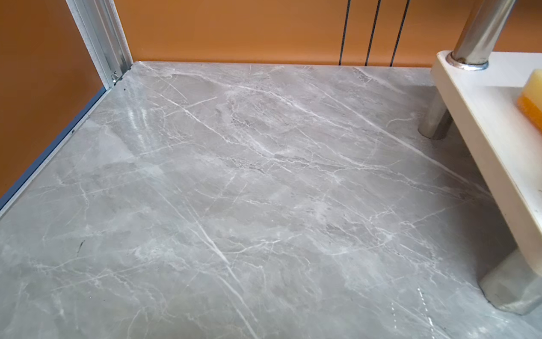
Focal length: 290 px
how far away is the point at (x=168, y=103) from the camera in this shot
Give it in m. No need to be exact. 0.34 metres
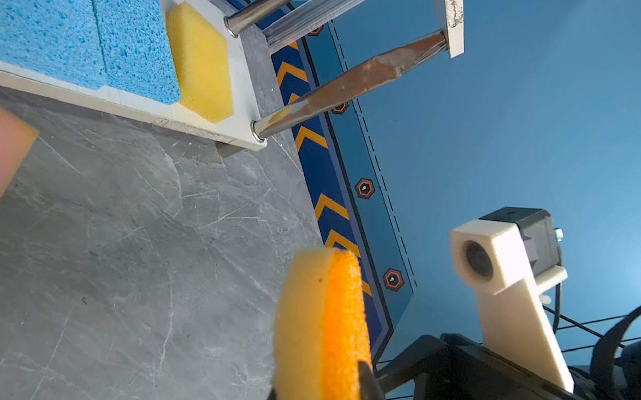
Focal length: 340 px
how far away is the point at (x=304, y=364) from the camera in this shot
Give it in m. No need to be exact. 0.08 metres
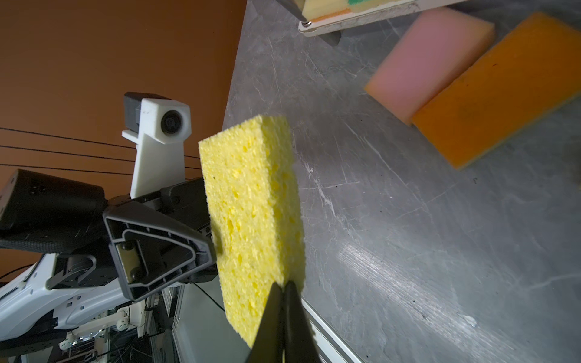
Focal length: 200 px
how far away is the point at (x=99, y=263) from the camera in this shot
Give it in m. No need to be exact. 0.22 metres
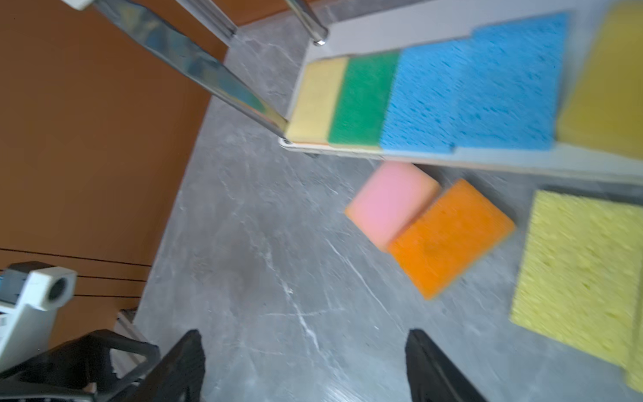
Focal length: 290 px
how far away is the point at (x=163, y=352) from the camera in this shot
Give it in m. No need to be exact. 0.56 metres
